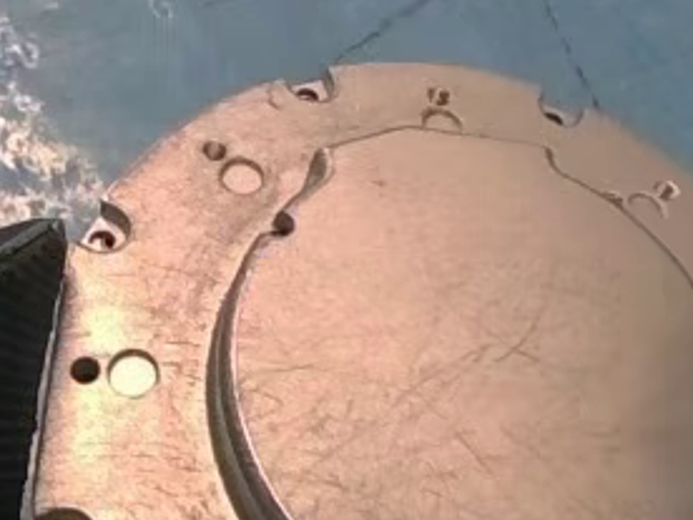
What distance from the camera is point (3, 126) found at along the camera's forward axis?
165 millimetres

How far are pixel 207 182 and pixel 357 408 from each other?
37 mm

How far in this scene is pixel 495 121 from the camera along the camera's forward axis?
0.404ft

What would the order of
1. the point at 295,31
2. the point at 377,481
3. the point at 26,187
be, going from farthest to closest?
the point at 295,31
the point at 26,187
the point at 377,481

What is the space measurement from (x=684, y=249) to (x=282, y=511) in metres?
0.054

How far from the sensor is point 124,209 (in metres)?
0.114

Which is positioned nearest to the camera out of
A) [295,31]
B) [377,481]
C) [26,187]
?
[377,481]

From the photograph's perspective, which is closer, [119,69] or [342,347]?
[342,347]

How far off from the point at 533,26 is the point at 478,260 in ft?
0.341

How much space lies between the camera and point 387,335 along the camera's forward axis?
97 mm

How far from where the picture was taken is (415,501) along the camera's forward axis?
0.095 meters

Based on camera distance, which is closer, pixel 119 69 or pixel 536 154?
pixel 536 154

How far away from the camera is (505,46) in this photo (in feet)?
0.621

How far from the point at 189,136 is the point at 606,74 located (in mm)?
99

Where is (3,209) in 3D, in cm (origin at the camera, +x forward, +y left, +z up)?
(15.8, 5.6, 0.8)

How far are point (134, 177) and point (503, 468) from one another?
0.178 feet

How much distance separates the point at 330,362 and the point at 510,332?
1.8 cm

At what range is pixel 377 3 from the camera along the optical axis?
19.0 cm

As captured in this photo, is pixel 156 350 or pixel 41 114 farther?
pixel 41 114

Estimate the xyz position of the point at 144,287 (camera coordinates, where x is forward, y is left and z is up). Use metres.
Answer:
(0.109, 0.022, -0.003)

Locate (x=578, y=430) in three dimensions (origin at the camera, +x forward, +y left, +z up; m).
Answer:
(0.097, -0.022, -0.016)

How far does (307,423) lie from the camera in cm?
9.6

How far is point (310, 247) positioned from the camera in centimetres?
10.1
